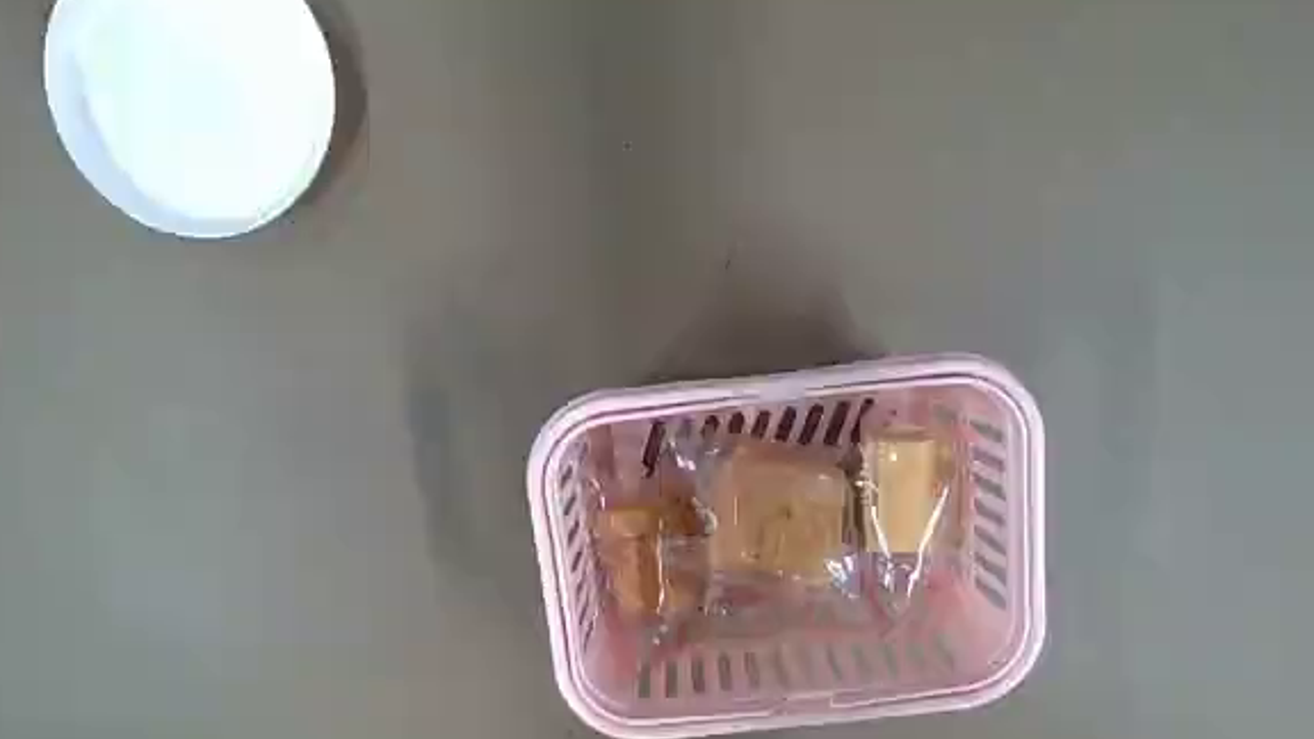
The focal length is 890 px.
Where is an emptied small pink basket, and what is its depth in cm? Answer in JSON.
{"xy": [970, 644], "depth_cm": 54.6}
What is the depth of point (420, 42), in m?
0.56
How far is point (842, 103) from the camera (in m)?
0.57
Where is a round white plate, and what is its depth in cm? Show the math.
Location: (190, 71)
Endpoints: (46, 82), (334, 82)
Size in pixels = 334 − 46 = 288 px
True size ≈ 18.5 cm
Distance from the camera = focal length × true size / size in pixels = 890 × 18.5 / 288 = 57.2 cm
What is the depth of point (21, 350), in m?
0.61
